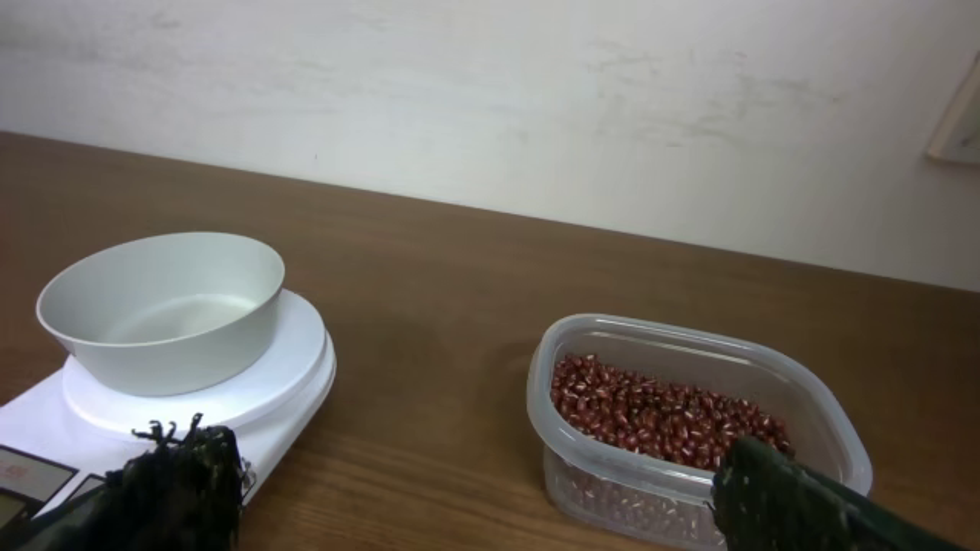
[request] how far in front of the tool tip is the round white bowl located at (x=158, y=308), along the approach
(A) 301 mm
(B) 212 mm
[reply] (B) 212 mm
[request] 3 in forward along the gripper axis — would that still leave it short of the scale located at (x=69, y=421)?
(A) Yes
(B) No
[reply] (A) Yes
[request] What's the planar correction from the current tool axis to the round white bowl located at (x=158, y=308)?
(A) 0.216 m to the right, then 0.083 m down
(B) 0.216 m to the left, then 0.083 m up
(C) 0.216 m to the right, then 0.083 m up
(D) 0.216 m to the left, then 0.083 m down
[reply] (D) 0.216 m to the left, then 0.083 m down
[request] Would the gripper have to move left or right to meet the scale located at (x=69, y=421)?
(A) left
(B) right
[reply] (A) left
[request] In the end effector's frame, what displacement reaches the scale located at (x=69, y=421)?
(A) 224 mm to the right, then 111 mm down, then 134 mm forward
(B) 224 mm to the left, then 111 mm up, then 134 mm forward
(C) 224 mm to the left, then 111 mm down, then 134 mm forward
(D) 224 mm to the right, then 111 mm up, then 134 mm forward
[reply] (C) 224 mm to the left, then 111 mm down, then 134 mm forward
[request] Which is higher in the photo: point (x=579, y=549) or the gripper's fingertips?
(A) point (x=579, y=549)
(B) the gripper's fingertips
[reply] (B) the gripper's fingertips
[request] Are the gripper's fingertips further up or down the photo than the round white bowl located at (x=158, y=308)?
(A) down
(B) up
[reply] (A) down
